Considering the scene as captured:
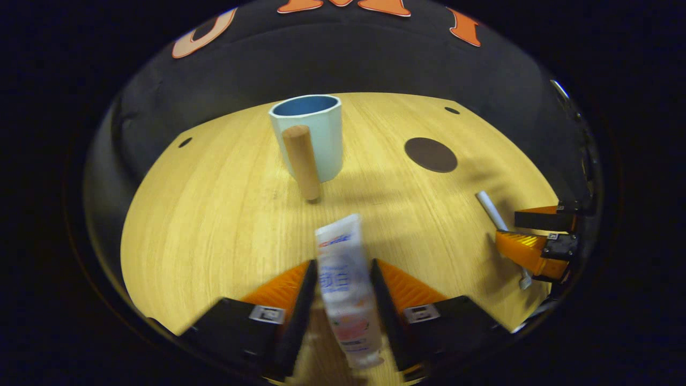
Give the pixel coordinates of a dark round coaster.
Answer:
(430, 154)

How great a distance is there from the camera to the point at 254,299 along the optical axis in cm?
7.4

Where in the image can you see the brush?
(490, 207)

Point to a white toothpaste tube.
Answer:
(343, 279)

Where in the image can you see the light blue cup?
(315,139)

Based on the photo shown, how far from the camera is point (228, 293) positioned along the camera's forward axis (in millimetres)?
140
